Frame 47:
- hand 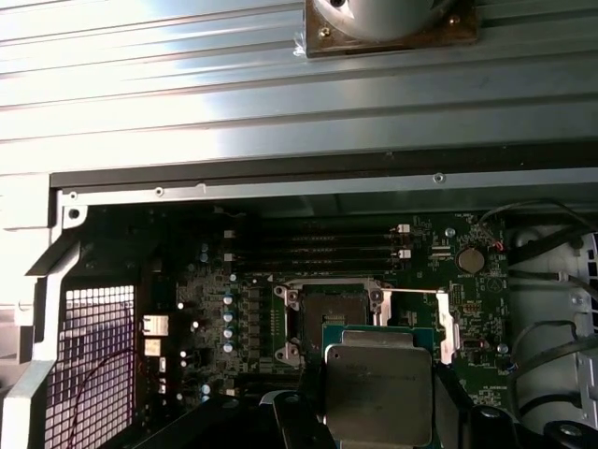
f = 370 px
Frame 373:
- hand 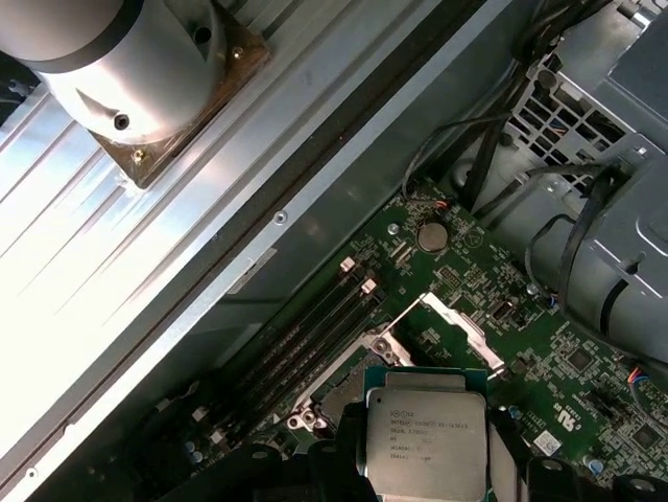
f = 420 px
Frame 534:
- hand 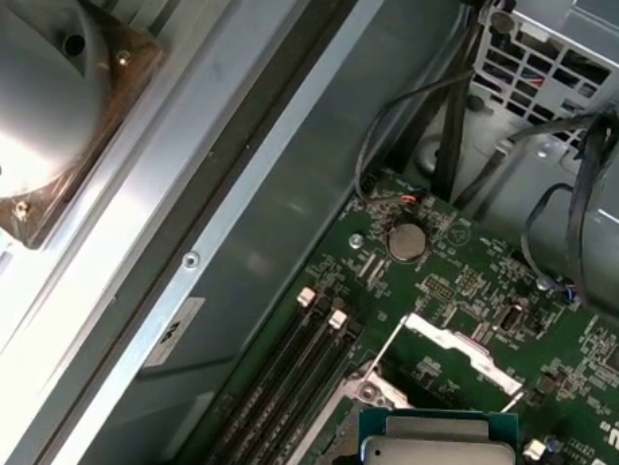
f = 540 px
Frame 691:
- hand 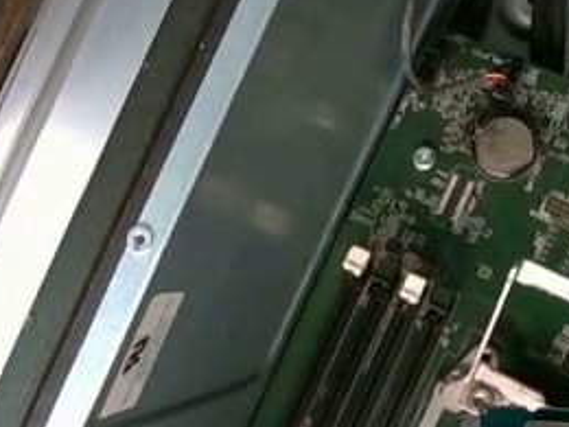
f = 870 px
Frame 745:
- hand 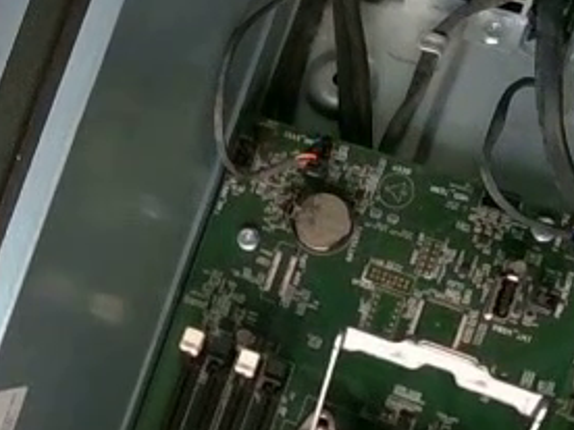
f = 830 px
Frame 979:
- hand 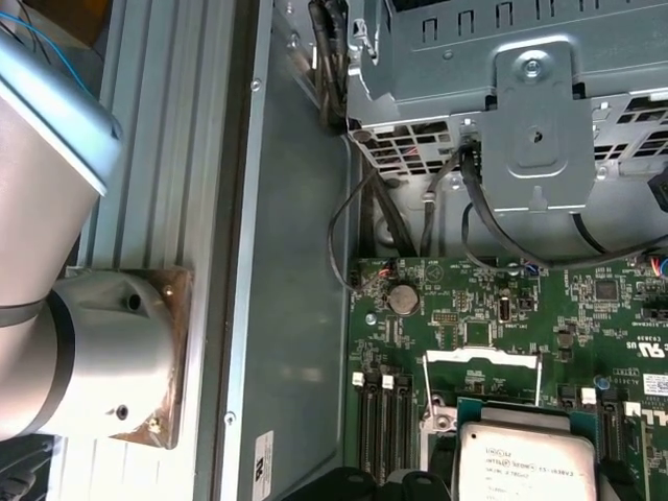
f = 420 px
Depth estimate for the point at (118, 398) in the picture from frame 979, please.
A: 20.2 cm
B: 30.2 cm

B

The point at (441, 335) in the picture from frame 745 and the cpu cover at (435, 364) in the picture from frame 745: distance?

1.0 cm

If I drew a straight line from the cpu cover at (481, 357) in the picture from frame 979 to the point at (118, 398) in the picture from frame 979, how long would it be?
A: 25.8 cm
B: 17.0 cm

A

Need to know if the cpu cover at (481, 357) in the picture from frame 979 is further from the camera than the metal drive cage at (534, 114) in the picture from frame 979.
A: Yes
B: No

A

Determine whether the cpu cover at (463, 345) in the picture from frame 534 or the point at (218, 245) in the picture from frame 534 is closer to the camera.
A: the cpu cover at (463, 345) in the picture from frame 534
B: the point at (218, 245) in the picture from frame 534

B

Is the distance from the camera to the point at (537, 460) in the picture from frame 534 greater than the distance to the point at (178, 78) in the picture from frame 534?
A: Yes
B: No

B

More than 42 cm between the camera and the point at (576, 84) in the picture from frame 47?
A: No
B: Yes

A

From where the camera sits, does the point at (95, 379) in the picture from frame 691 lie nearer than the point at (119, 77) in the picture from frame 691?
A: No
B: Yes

B

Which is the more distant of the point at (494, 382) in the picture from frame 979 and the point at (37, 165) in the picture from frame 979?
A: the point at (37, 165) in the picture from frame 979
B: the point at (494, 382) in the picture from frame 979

B

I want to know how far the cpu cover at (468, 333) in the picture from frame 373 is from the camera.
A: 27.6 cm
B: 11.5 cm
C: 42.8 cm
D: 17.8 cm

A

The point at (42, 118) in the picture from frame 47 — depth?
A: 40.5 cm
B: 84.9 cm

A

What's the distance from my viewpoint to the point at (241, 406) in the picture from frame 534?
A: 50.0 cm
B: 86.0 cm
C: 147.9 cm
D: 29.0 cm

D

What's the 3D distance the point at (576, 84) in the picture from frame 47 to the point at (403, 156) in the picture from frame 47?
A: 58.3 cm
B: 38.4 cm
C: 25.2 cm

C

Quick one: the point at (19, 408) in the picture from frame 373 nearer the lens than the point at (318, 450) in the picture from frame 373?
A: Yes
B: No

B

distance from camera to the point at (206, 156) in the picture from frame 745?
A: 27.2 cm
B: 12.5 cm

A

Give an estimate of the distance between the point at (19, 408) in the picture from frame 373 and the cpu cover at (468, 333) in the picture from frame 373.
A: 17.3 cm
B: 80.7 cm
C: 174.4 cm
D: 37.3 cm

D

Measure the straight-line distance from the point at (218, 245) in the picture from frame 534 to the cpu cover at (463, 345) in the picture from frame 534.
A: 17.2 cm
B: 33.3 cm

A

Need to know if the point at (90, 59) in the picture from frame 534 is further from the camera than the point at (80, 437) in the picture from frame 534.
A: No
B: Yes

B

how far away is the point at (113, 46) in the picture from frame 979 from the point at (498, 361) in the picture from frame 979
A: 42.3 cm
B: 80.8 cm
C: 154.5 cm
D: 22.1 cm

A

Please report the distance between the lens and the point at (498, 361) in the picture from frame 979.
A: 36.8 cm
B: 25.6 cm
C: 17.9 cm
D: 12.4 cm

B

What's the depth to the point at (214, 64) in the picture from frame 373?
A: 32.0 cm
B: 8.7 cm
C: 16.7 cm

A

